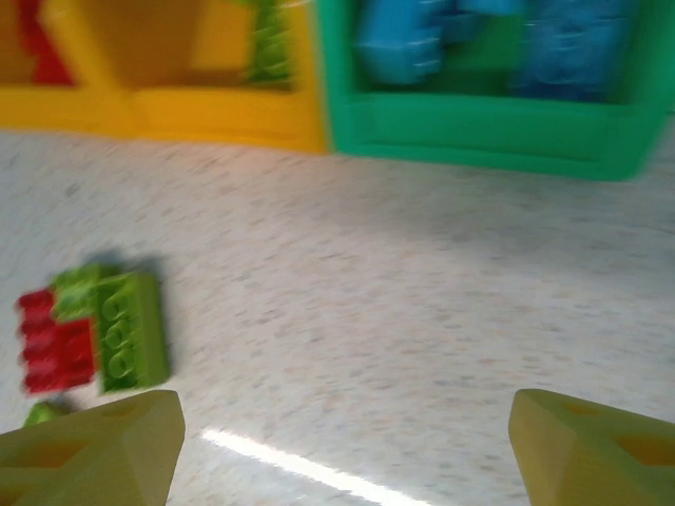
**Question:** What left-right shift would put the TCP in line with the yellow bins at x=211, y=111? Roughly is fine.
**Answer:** 63 mm left

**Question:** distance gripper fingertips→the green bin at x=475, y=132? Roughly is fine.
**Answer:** 118 mm

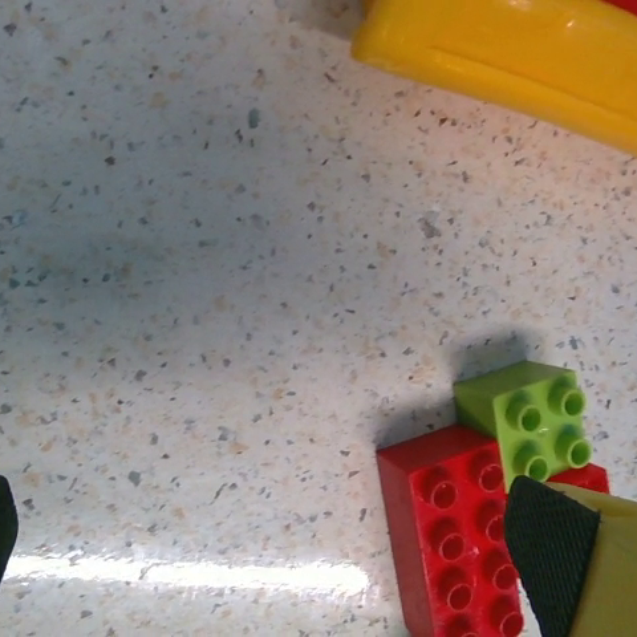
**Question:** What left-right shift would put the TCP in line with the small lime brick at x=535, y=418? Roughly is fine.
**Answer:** 82 mm right

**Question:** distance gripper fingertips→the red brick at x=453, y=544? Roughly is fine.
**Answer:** 86 mm

